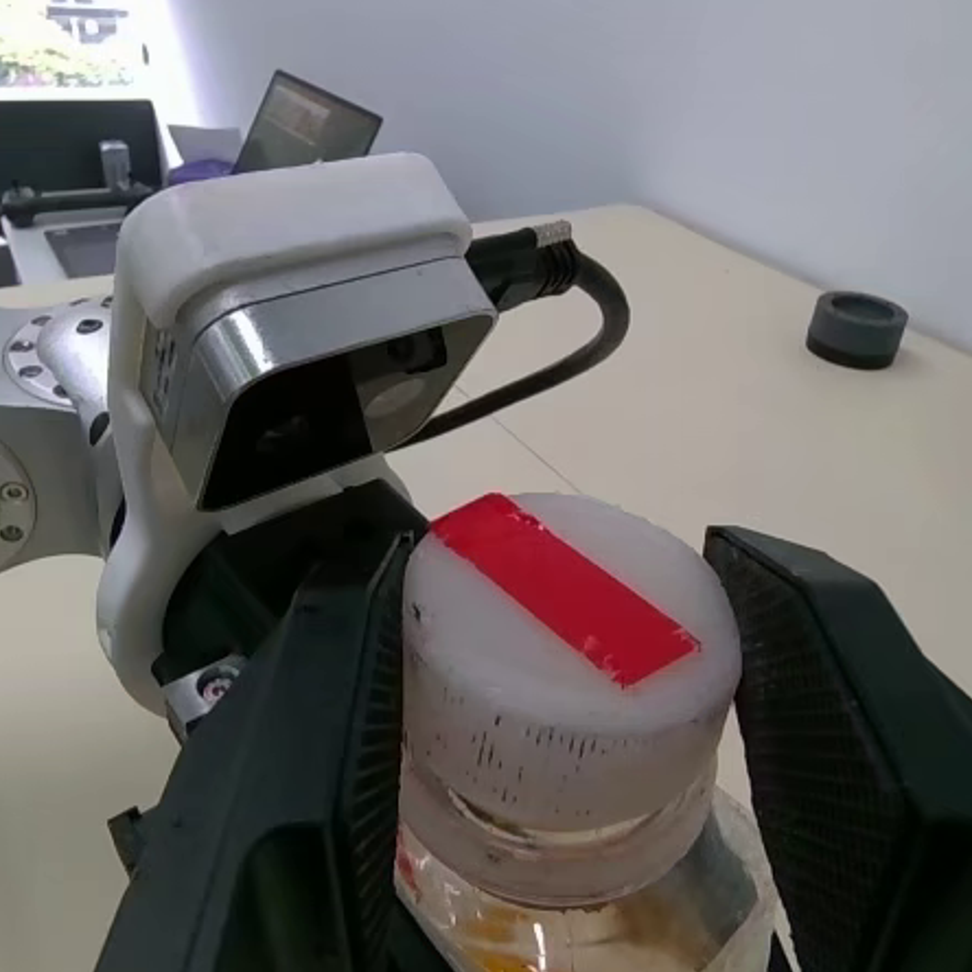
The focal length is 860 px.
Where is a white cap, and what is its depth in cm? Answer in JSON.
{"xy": [559, 751], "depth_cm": 8.3}
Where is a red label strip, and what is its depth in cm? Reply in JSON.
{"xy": [559, 585], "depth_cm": 9.5}
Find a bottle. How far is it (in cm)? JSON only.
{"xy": [579, 865], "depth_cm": 9.3}
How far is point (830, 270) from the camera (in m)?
0.71
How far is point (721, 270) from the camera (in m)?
0.74
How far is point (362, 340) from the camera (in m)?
0.11
